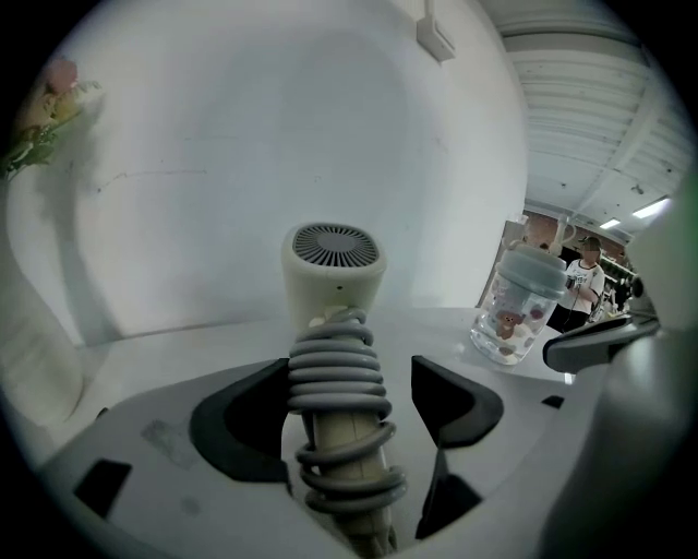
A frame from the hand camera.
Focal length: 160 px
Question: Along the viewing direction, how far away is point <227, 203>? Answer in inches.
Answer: ~5.5 in

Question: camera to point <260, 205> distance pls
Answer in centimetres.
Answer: ~15.8 cm

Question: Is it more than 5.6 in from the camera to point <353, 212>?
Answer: yes

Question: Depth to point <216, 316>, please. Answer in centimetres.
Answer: ~17.2 cm

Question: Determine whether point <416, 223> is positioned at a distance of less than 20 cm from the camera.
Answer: no

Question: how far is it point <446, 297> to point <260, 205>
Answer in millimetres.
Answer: ~606 mm

